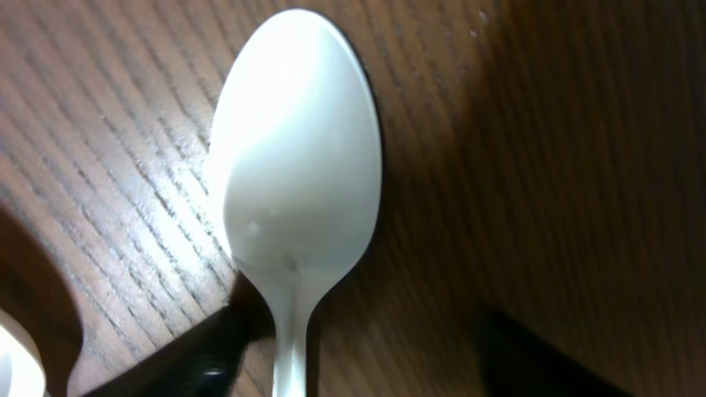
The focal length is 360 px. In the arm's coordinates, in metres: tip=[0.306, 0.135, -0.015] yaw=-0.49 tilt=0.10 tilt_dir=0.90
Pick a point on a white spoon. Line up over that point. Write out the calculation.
White spoon: at (296, 178)
Where the gripper would land: (351, 322)
Error right in the picture: about -0.013 m
Error up in the picture: about 0.041 m
Picture right, in the arm's axes = (cos(yaw), sin(yaw)) = (cos(-0.49), sin(-0.49)) = (0.882, -0.471)
Picture up, in the arm's axes = (-sin(yaw), cos(yaw)) = (0.471, 0.882)
Move = error right * picture right + error up * picture up = -0.013 * (0.882, -0.471) + 0.041 * (0.471, 0.882) = (0.008, 0.042) m
Target = tip + move = (0.306, 0.135) + (0.008, 0.042) = (0.314, 0.177) m
Length of the move = sqrt(0.008^2 + 0.042^2) = 0.043 m
Lined up already (within 0.02 m)? 0.043 >= 0.02, so no
